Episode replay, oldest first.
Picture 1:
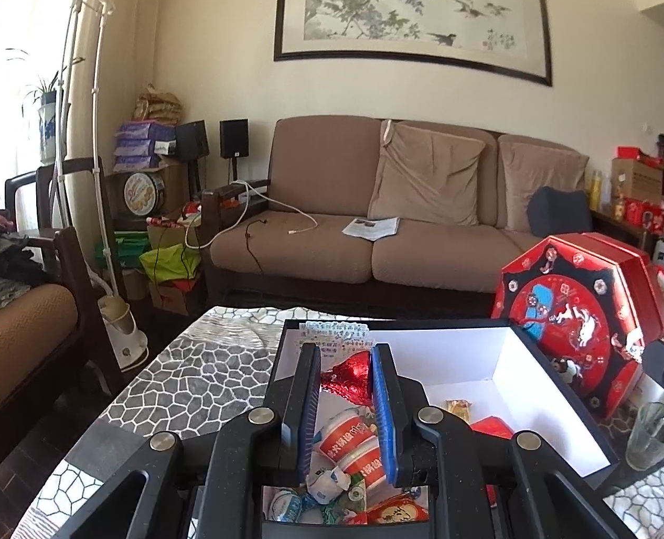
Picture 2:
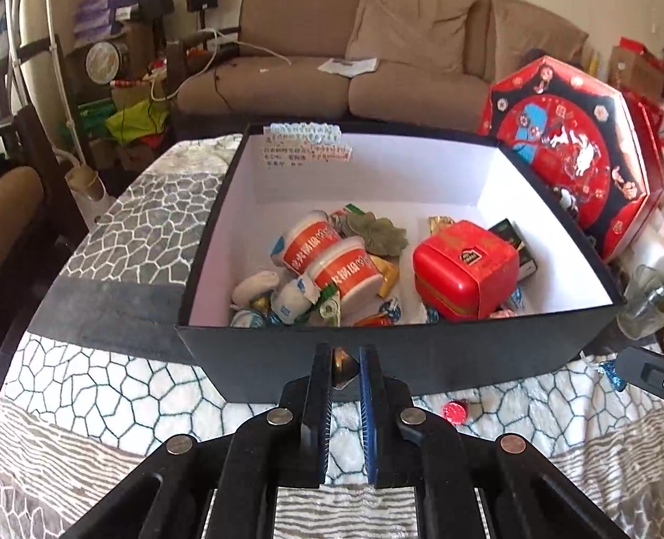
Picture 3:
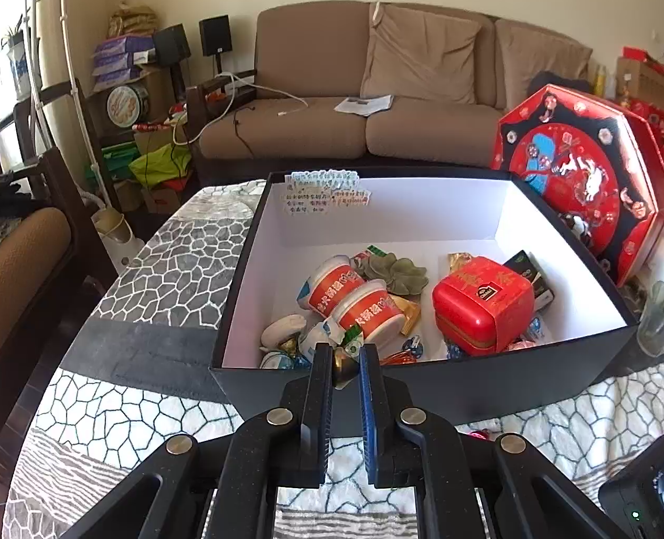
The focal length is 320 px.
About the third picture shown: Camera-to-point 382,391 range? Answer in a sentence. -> From the look of it, point 382,391 is 8.8 centimeters from the camera.
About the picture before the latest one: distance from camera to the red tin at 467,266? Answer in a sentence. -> The red tin at 467,266 appears at a camera distance of 24.9 centimeters.
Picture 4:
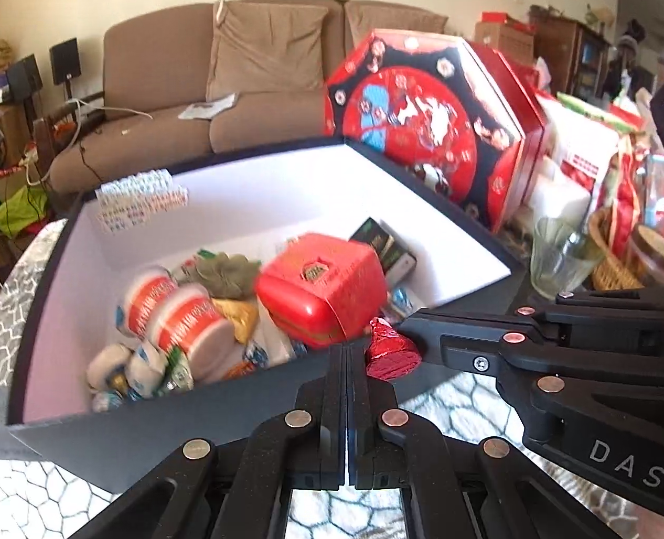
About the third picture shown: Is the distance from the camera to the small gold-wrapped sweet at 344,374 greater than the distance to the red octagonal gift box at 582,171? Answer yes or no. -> No.
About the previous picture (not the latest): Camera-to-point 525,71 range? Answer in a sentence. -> In camera coordinates, point 525,71 has a depth of 112.6 centimeters.
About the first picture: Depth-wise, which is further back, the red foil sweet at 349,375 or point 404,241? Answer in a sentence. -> Of the two, the red foil sweet at 349,375 and point 404,241, the farther is point 404,241.
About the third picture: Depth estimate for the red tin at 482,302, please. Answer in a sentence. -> The camera sees the red tin at 482,302 at a depth of 25.4 centimeters.
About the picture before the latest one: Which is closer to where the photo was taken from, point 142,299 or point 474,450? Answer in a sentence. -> Of point 142,299 and point 474,450, the one in front from the camera's view is point 474,450.
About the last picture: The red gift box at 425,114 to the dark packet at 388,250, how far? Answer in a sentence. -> The distance of the red gift box at 425,114 from the dark packet at 388,250 is about 13.8 centimeters.
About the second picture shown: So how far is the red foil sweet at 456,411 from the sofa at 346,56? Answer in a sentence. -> distance from the red foil sweet at 456,411 to the sofa at 346,56 is roughly 143.4 centimeters
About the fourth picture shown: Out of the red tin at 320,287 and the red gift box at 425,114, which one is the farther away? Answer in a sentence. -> Between the red gift box at 425,114 and the red tin at 320,287, the one that lies farther from the camera is the red gift box.
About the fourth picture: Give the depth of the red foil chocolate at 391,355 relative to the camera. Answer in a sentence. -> The camera sees the red foil chocolate at 391,355 at a depth of 10.3 centimeters.
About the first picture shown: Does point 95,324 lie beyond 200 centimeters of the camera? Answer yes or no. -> No.
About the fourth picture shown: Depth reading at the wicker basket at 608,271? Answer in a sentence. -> The wicker basket at 608,271 lies at roughly 28.1 centimeters from the camera.
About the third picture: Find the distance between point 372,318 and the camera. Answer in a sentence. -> Looking through the camera, point 372,318 is about 28.3 centimeters away.
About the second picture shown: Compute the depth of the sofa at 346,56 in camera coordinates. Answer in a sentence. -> The photo places the sofa at 346,56 at a depth of 120.5 centimeters.
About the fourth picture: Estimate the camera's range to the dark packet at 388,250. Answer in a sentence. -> The distance between the lens and the dark packet at 388,250 is 29.7 centimeters.
